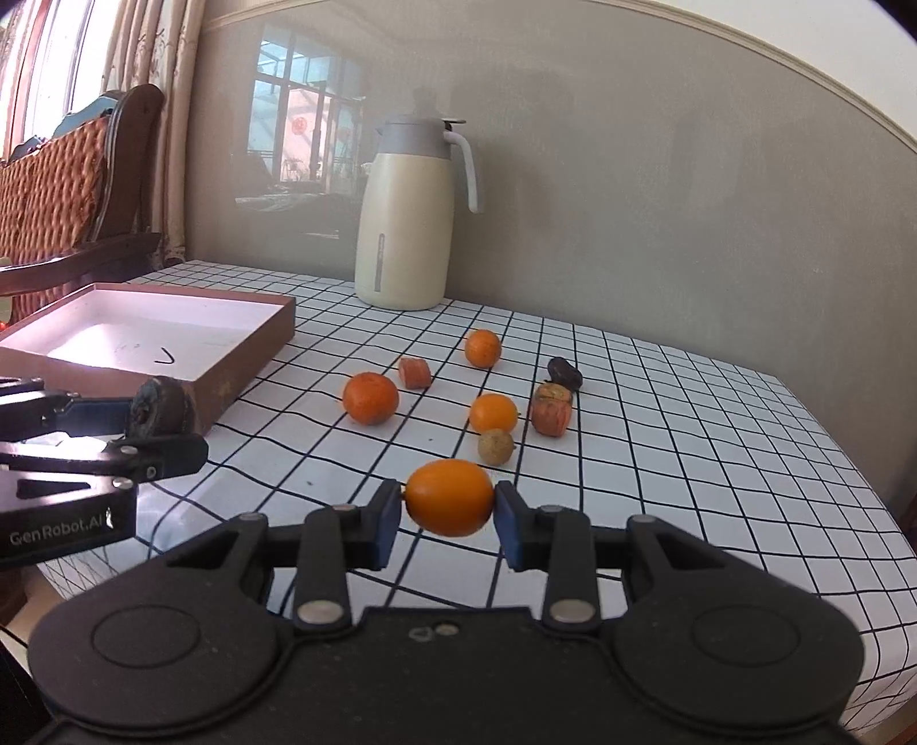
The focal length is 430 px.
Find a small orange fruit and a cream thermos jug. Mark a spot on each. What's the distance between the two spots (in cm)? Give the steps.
Small orange fruit: at (447, 495), depth ≈ 13.5 cm
Cream thermos jug: at (408, 203), depth ≈ 52.0 cm
Difference across the image ≈ 28.1 cm
Depth difference = 52.0 − 13.5 = 38.5 cm
Total distance = √(difference across the image² + depth difference²) = √(28.1² + 38.5²) = 47.7 cm
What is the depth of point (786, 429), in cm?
40.7
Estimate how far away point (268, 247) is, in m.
0.745
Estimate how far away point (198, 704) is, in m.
0.033
